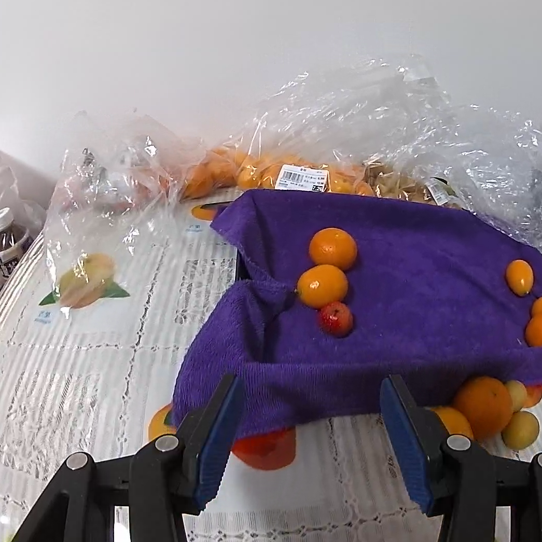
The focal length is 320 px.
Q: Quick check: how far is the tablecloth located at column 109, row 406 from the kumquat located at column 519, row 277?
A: 366 mm
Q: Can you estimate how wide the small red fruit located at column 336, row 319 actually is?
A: 22 mm
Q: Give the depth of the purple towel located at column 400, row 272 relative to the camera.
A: 283 mm
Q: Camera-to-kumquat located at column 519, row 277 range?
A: 276 mm
